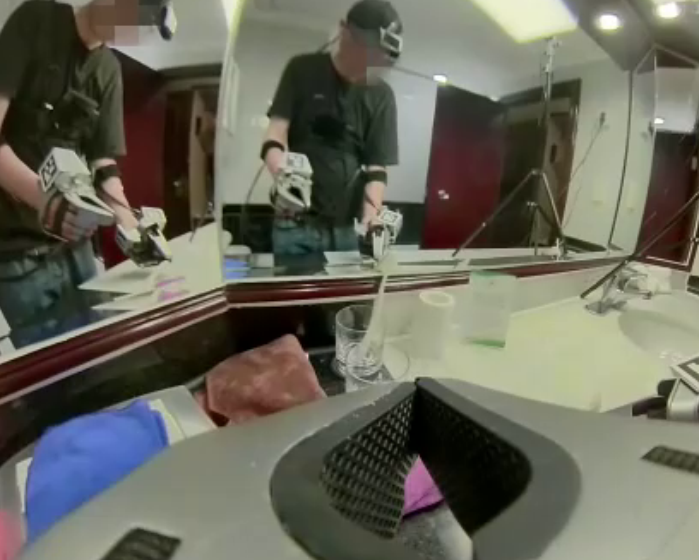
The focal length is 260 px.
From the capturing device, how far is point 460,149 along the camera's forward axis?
5.615 ft

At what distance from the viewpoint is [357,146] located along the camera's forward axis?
0.937 m

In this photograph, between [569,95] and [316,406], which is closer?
[316,406]

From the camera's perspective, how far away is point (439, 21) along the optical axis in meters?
1.083

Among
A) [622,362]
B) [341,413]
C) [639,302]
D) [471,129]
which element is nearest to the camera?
[341,413]

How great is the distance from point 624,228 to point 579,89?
37.94 inches

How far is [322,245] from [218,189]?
2.345 ft

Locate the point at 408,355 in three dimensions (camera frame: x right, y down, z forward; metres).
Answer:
(0.102, 0.138, 0.452)

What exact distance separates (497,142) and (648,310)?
1791 mm

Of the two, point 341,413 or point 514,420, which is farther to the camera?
point 341,413

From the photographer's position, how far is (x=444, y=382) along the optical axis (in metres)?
0.098

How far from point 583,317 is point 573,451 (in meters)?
0.750

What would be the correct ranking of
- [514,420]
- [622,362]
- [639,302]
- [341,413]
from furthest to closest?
[639,302] → [622,362] → [341,413] → [514,420]

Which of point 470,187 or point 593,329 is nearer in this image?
point 593,329

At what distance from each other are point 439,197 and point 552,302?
1.412 m

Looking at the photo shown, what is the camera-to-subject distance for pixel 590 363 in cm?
35.8

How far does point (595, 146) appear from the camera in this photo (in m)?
0.960

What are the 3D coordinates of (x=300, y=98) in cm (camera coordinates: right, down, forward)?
(-20.8, -65.4, 83.1)

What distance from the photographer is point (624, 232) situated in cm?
90.2

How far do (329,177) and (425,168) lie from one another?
1.161 metres

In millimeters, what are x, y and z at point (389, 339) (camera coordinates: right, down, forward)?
(74, 116, 488)

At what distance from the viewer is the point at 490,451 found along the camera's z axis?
0.062 metres

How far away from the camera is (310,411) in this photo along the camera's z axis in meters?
0.089
